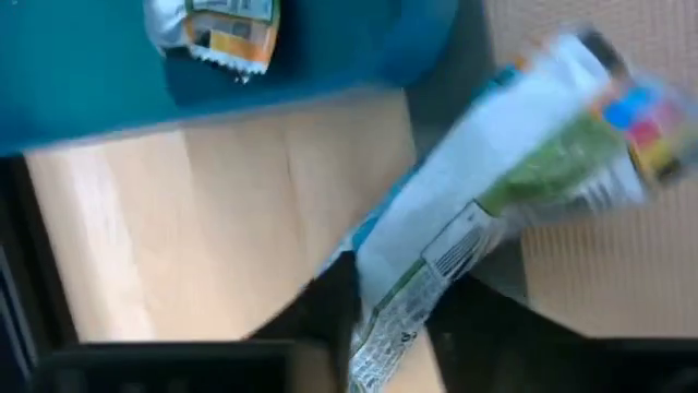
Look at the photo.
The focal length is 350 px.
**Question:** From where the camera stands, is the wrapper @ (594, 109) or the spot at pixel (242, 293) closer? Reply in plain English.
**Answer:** That's the wrapper @ (594, 109).

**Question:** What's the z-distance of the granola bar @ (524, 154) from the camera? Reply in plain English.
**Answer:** Around 7.1 cm.

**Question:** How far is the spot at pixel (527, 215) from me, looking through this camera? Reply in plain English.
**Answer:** 7.8 cm or so.

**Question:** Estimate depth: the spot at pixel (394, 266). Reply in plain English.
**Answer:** It's 8.4 cm away.

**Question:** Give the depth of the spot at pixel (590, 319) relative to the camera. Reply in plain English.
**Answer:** About 9.8 cm from the camera.

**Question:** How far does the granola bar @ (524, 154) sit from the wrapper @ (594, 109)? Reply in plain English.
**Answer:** I'd say 1.5 cm.

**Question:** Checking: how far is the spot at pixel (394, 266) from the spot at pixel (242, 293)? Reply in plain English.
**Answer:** It comes to 8.4 cm.

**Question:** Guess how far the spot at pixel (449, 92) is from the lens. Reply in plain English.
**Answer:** Around 9.8 cm.

